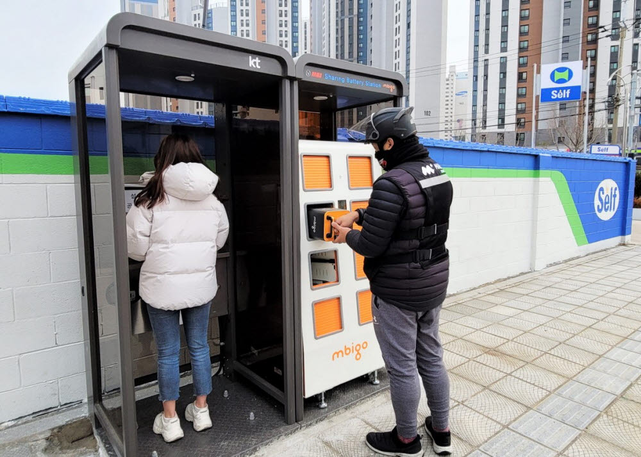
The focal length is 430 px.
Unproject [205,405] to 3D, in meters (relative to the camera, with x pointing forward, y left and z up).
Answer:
(2.46, 0.65, -1.00)

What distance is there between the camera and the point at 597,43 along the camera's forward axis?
48.1 m

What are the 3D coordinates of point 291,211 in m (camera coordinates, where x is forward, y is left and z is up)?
(2.39, 0.16, 0.10)

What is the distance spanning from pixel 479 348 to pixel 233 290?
216 cm

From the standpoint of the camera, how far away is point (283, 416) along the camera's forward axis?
2.56m

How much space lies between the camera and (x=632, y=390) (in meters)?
3.00

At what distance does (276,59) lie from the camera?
2262mm

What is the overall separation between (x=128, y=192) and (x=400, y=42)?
72.4 meters

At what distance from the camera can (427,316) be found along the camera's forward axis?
7.10 feet

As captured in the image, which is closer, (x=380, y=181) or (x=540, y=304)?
(x=380, y=181)

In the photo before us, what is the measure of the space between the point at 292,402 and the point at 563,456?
145cm

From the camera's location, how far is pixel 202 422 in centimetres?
242

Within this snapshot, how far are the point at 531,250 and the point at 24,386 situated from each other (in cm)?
631

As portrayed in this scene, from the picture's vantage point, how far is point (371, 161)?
2832mm

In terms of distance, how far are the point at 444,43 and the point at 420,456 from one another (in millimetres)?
67559

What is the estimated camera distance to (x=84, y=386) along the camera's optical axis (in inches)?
107

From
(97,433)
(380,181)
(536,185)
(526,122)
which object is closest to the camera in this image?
(380,181)

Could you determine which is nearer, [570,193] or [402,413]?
[402,413]

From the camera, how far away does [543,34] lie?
52500 millimetres

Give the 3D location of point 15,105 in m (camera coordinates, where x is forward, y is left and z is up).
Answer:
(2.29, 1.61, 0.65)

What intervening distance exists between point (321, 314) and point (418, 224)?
93cm

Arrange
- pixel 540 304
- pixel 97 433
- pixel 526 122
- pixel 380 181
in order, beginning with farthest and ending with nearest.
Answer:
pixel 526 122 > pixel 540 304 > pixel 97 433 > pixel 380 181

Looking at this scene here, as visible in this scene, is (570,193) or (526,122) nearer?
(570,193)
